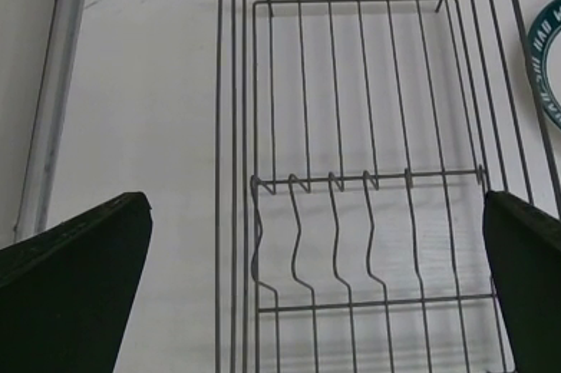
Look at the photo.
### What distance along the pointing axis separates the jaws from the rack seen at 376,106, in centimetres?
29.1 centimetres

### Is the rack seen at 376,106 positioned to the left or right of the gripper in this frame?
right

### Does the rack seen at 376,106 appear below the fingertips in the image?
no

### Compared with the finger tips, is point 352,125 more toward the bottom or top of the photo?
top

